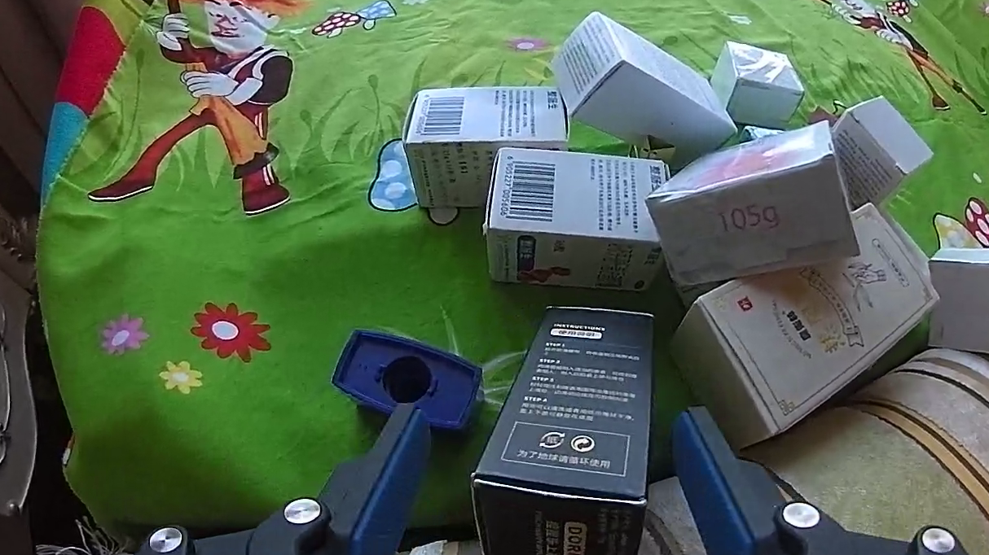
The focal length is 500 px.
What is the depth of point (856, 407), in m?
0.169
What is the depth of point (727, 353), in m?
0.149
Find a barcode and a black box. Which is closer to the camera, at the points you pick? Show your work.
Barcode: pixel (532, 187), depth ≈ 18.4 cm
Black box: pixel (559, 481), depth ≈ 10.1 cm
Comparison: 10.1 < 18.4
Closer: black box
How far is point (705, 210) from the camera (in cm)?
15.6
